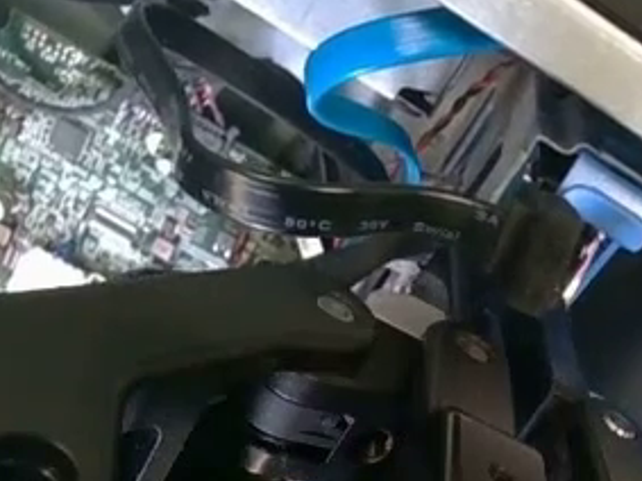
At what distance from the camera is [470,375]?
0.377ft

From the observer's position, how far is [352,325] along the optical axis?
0.112 metres

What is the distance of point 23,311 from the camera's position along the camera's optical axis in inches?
3.55

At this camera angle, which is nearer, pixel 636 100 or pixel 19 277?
pixel 636 100

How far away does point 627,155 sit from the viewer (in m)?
0.145

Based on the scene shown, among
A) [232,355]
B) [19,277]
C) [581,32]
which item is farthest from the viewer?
[19,277]

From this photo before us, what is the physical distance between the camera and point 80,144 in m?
0.318

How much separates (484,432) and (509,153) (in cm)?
7.7

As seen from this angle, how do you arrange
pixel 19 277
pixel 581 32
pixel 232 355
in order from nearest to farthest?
pixel 232 355 < pixel 581 32 < pixel 19 277

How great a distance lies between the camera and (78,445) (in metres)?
0.077

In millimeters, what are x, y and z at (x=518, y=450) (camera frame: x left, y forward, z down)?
(-22, 98, 24)

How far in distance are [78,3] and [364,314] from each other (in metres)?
0.227

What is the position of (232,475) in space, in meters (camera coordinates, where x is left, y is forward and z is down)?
(0.011, 0.110, 0.029)

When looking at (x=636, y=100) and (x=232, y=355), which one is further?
(x=636, y=100)

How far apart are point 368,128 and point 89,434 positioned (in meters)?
0.115

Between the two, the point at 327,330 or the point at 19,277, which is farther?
the point at 19,277

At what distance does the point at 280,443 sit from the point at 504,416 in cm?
2.8

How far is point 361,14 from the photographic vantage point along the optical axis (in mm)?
202

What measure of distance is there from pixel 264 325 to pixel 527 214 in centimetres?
3.7

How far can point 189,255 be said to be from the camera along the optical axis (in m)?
0.326

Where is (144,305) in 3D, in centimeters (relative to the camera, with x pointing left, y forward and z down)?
(1.8, 9.8, 0.7)

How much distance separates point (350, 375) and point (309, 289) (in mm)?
12

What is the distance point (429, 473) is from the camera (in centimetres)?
9.3
